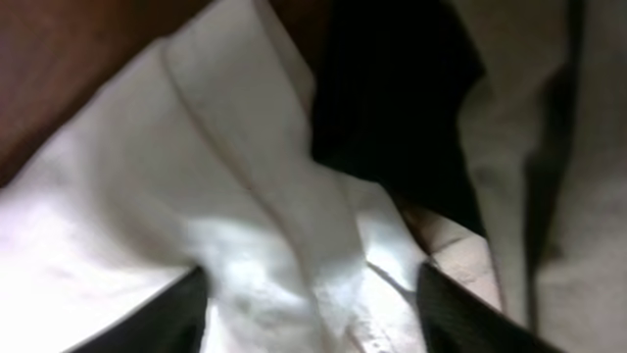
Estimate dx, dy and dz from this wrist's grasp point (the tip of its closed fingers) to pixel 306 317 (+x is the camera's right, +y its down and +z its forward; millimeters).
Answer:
(-1, 9, 4)

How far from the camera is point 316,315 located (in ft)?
0.323

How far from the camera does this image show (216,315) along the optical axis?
100 millimetres

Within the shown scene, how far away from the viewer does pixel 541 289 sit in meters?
0.078

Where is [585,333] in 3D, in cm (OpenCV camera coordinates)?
(6.9, 4.0, 7.9)

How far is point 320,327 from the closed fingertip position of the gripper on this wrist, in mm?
15

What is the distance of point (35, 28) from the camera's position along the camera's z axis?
0.072 m

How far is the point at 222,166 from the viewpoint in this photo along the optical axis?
0.266 ft

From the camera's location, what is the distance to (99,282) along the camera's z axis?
9.7cm

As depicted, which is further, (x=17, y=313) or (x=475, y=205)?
(x=17, y=313)

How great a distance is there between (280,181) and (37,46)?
0.065 m

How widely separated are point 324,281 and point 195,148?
0.053 meters

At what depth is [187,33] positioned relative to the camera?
0.069 metres

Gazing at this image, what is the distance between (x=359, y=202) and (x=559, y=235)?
4.3 centimetres

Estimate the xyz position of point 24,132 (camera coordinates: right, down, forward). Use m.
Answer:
(-0.077, -0.011, 0.084)

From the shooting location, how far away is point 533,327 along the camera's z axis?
0.088 m

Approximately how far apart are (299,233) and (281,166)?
2.0 centimetres

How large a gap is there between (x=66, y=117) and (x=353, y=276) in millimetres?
88

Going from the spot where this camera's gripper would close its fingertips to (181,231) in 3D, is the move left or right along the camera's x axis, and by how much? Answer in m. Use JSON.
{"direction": "left", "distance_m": 0.035}

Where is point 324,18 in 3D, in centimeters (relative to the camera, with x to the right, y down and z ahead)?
(0.3, -3.2, 6.4)

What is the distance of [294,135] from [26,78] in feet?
0.223

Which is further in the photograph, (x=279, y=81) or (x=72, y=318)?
(x=72, y=318)

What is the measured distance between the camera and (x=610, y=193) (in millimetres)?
52
